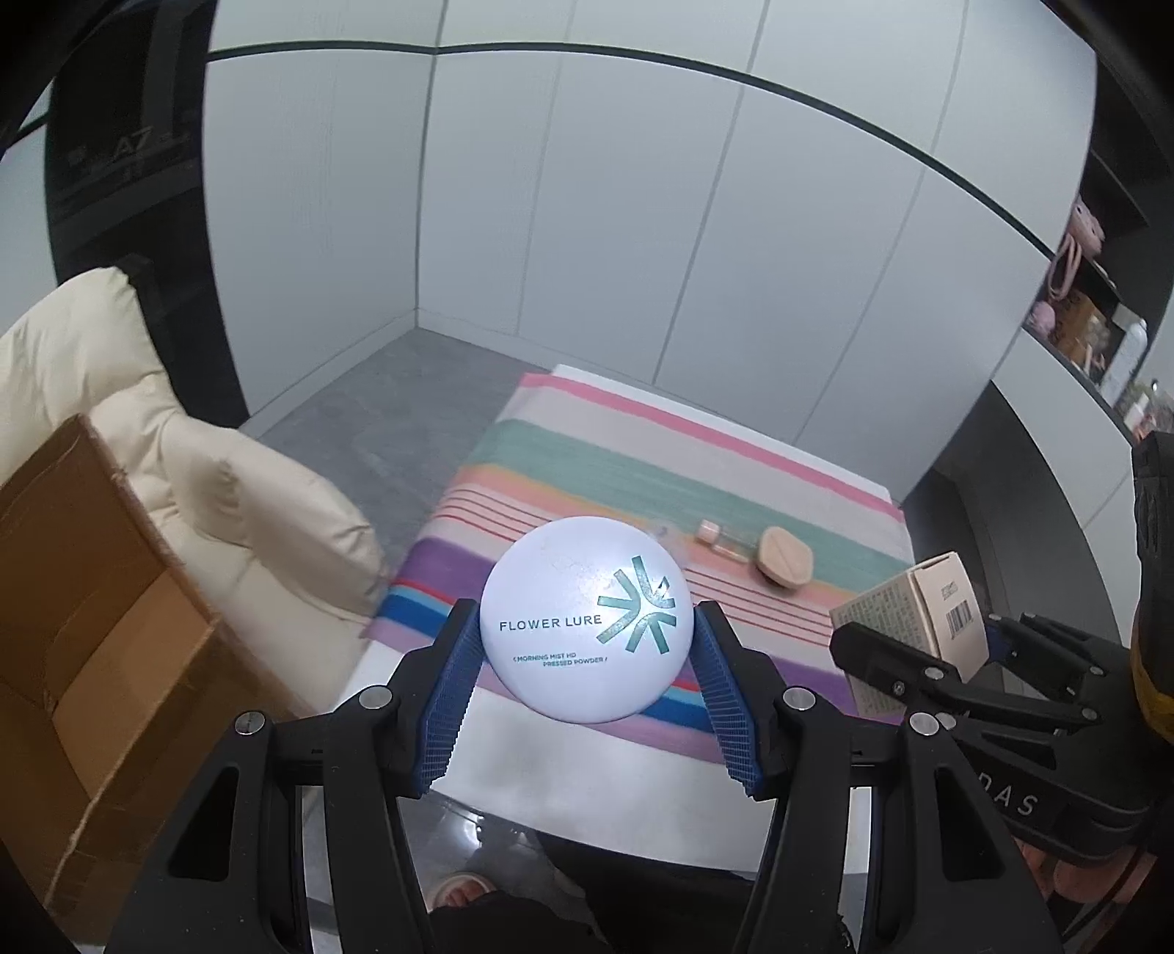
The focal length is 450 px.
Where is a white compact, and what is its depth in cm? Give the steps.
Position in the image: (585, 607)
Endpoints: (480, 620), (693, 620)
Span in pixels = 693 - 480 = 213 px
Actual span ≈ 5.5 cm
Distance = focal length · actual span / span in pixels = 450 · 5.5 / 213 = 11.6 cm
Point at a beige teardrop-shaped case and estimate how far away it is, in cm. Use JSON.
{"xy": [784, 558], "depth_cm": 41.9}
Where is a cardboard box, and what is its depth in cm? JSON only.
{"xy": [927, 607], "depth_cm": 12.0}
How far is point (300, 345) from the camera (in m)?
1.046
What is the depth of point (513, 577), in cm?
11.5
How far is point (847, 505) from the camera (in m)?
0.546
